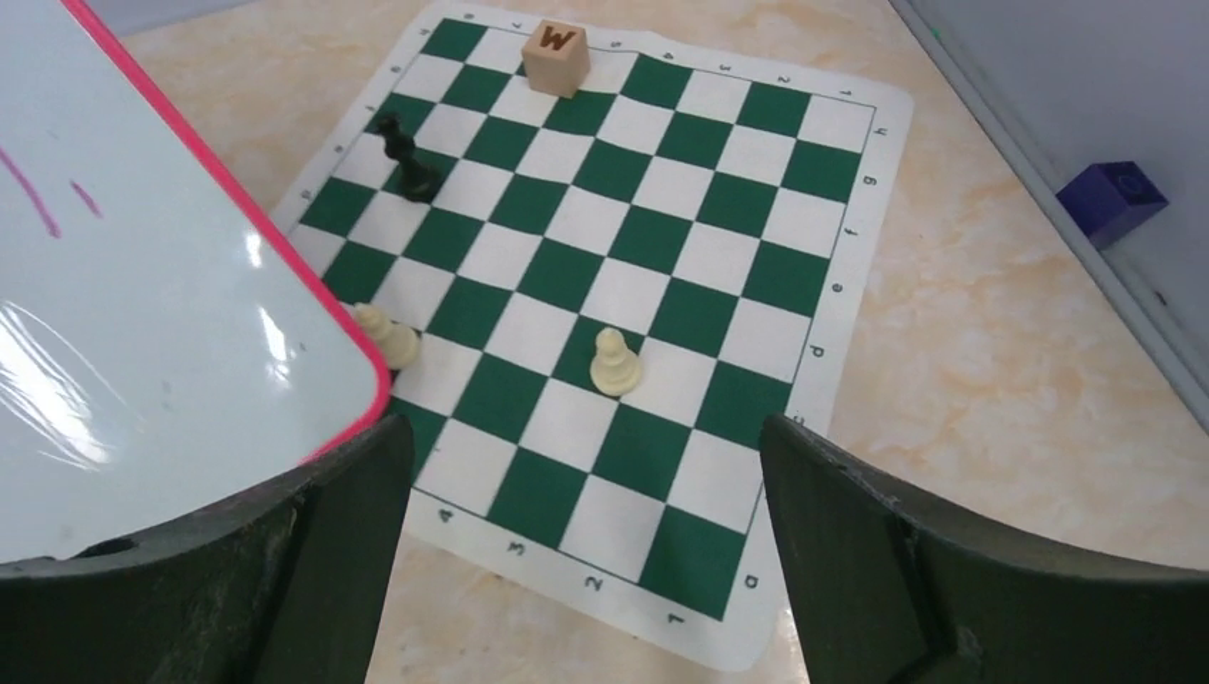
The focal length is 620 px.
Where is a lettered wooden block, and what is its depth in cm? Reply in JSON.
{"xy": [556, 60], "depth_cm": 36.3}
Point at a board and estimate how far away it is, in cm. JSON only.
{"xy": [656, 207], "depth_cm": 34.3}
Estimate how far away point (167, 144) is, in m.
0.232
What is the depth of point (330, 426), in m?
0.272
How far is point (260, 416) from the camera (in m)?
0.261
